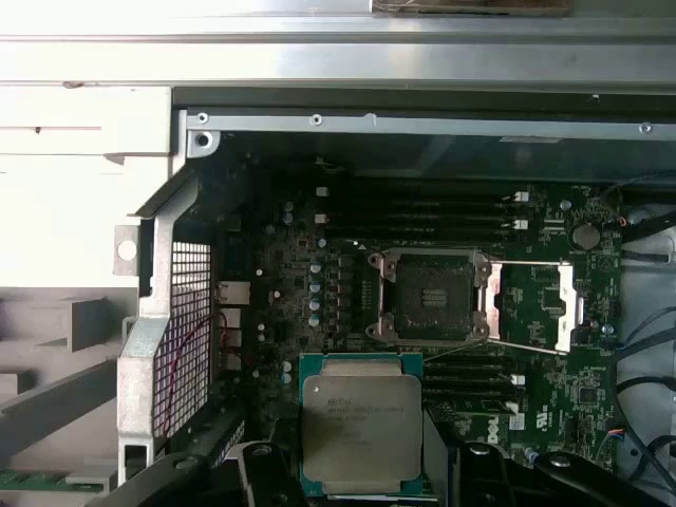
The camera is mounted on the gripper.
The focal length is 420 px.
What depth would a depth sensor at the camera report for the uncovered socket at <432, 295>? In m, please. Roughly is fine. Answer: About 0.33 metres.
Which one is farther, camera-wise: the motherboard at <317, 286> or the point at <472, 144>? Answer: The motherboard at <317, 286>.
Distance from the uncovered socket at <432, 295> to the motherboard at <317, 286>? In m, please. Roughly is fine. Answer: About 0.09 metres.
What's the depth to the cpu at <362, 419>? In m, please. Roughly is fine. Answer: About 0.14 metres.
please estimate depth for the point at <243, 284>
In m, please. Roughly is fine. Answer: About 0.30 metres.
The point at <287, 488> — depth? In m, please. Roughly is fine. Answer: About 0.09 metres.
